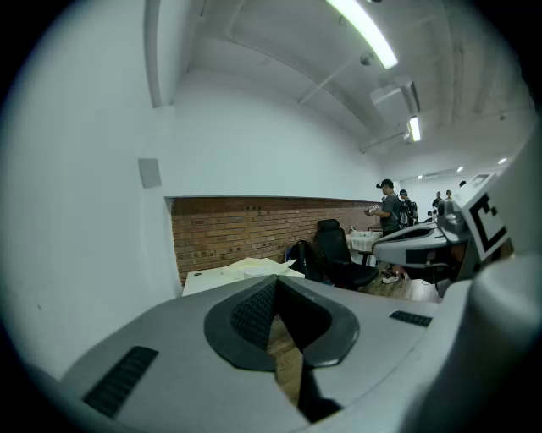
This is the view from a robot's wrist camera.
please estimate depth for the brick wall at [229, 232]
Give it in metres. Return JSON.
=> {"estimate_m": 1.22}
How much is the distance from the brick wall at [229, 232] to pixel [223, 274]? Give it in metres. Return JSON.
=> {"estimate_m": 0.41}
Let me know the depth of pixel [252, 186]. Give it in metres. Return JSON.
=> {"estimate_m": 1.22}
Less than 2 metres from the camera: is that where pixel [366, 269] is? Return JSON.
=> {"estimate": true}
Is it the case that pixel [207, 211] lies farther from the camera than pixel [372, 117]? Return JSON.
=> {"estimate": false}
